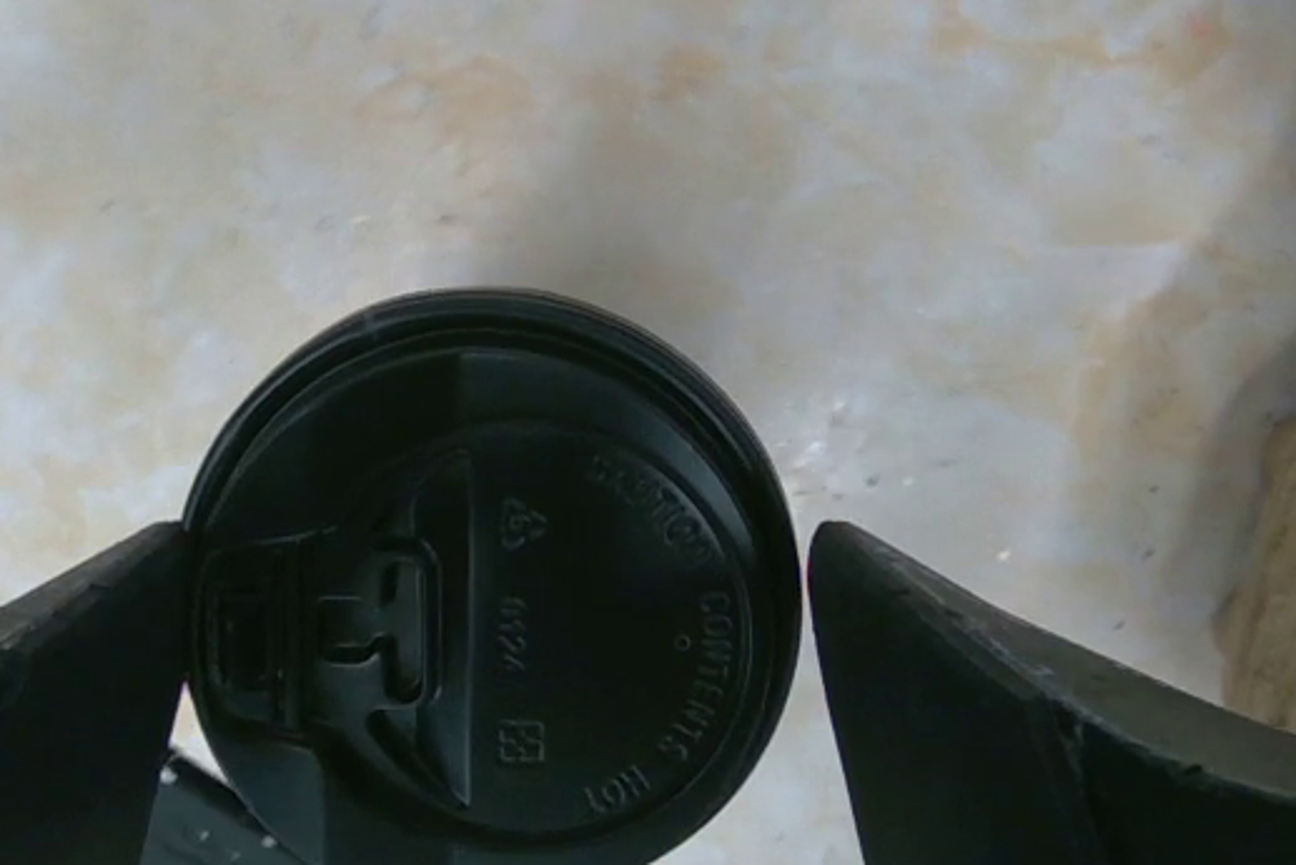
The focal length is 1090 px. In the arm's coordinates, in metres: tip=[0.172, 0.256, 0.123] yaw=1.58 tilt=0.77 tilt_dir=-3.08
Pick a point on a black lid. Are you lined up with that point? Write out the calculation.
Black lid: at (490, 522)
Spot straight below the gripper: (503, 543)
Offset right in the picture ~ -0.001 m
Offset up in the picture ~ 0.005 m
Picture right, in the arm's axes = (cos(yaw), sin(yaw)) = (cos(1.58), sin(1.58)) = (-0.009, 1.000)
Picture up, in the arm's axes = (-sin(yaw), cos(yaw)) = (-1.000, -0.009)
Move = offset right * picture right + offset up * picture up = -0.001 * (-0.009, 1.000) + 0.005 * (-1.000, -0.009) = (-0.005, -0.001) m
Goal = tip + move = (0.172, 0.256) + (-0.005, -0.001) = (0.167, 0.255) m
Length of the move = sqrt((-0.005)**2 + (-0.001)**2) = 0.005 m
Lined up (within 0.02 m)? 0.005 < 0.02, so yes
